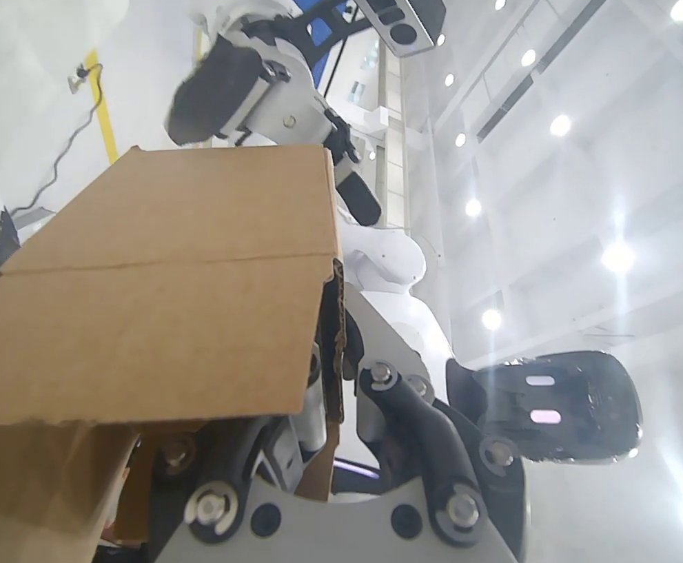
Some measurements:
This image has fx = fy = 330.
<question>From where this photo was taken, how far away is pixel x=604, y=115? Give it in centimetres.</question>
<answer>I'd say 392.0 cm.</answer>
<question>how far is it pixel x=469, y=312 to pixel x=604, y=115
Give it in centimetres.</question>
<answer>Around 302.2 cm, point to point.</answer>
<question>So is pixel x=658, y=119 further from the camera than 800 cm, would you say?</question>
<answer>nope</answer>
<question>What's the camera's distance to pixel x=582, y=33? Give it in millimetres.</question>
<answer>Pixel x=582, y=33 sits about 4181 mm away.</answer>
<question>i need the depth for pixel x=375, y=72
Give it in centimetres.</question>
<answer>Roughly 662.6 cm.</answer>
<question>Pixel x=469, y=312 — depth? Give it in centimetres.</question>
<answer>Somewhere near 492.6 cm.</answer>
